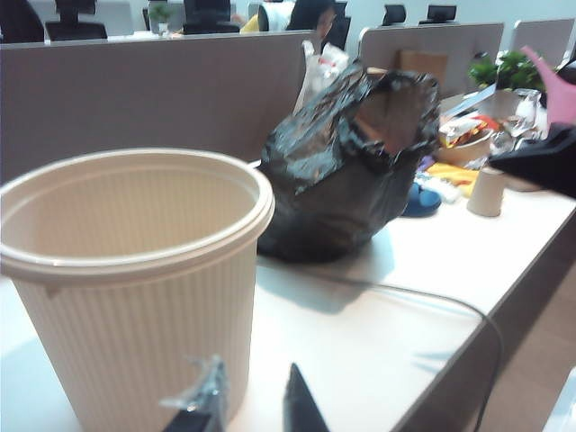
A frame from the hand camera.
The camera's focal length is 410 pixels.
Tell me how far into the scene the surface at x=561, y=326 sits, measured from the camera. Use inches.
67.6 inches.
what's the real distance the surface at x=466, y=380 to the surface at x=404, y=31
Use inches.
48.9 inches.
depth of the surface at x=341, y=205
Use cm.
57.1 centimetres.
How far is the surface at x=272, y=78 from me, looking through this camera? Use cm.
106.5 centimetres.
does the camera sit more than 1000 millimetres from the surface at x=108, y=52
No.
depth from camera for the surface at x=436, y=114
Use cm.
66.2 centimetres.
